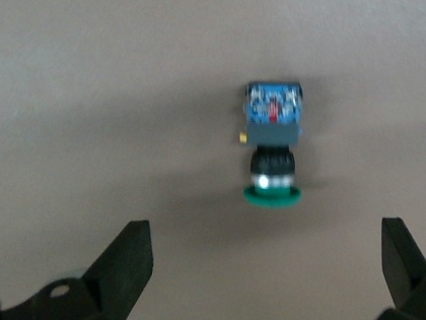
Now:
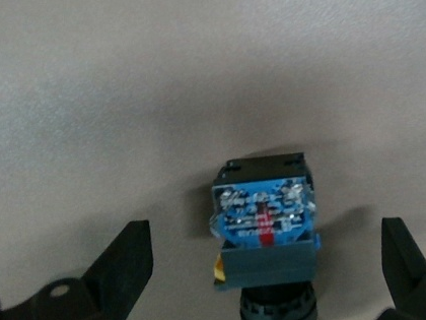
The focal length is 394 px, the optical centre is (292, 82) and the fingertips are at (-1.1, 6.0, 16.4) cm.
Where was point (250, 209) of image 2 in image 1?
[266, 100]
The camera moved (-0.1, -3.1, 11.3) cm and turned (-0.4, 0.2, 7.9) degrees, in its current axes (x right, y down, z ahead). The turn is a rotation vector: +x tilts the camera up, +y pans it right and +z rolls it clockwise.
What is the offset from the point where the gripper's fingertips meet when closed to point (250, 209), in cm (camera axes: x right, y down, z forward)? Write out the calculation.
Match in image 1: (266, 100)
Lens distortion: small
Without the rotation = (266, 100) rotated by (0.4, -0.2, -7.9) degrees = (267, 101)
Disparity in y = 101 - 209 = -108 px
Pixels from centre = 101 - 82 = 19 px
Depth = (focal length * move down - pixels from centre * move ahead) / disparity = (394 * (-3.1) - 19 * 11.3) / (-108) = (-1221.4 - 214.7) / (-108) = -1436.1 / (-108) = 13.3 cm
Right of the camera = (x - centre x) * depth / focal length = (250 - 292) * 13.3 / 394 = -1.4 cm
Down from the camera = (y - centre y) * depth / focal length = (209 - 82) * 13.3 / 394 = 4.3 cm
From the fingertips = (right, down, depth) - fingertips = (-1.4, 4.3, 13.3) - (-1.1, 6.0, 16.4) = (-0.3, -1.7, -3.1) cm
Between the fingers? no
